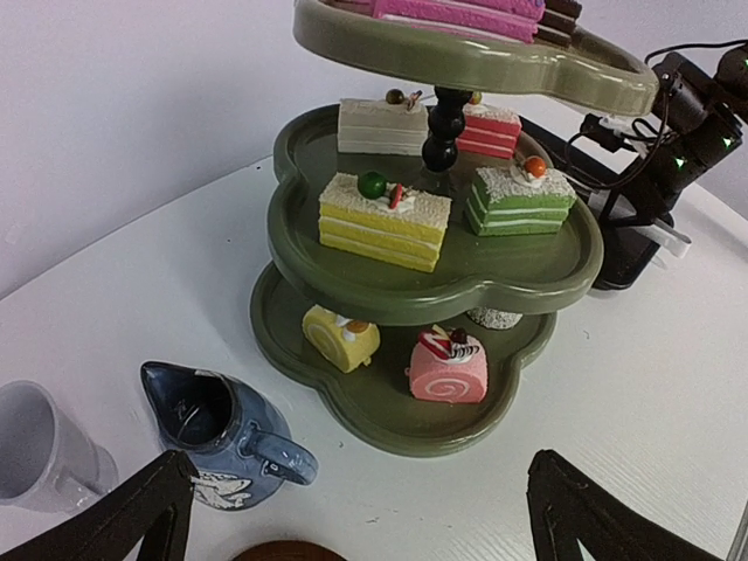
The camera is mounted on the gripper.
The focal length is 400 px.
**Against the pale cup @ column 41, row 449, is the yellow slice @ column 385, row 219 positioned right or left in this shot?**
Right

**The yellow roll @ column 341, row 337 is the target. Does the yellow slice @ column 385, row 219 need to go farther from the camera or closer to it to reach it? Answer with one word.**
Farther

**Tell me whether the blue jug @ column 221, row 435 is left or right of the yellow slice @ column 385, row 219 in the image.**
Left

**To steer the gripper away from the yellow slice @ column 385, row 219, which vertical direction in the image is correct?**
Down

**To avoid a collision with the stand @ column 387, row 403, should the gripper sidestep left or right?**
Left

**Do the gripper's fingertips sit within 0.1m of the pink roll @ column 449, row 367, measured in a straight line?**
No

**i need to know: does the yellow slice @ column 385, row 219 go farther from the camera or closer to the camera when it's moved to the stand @ column 387, row 403?**
Farther

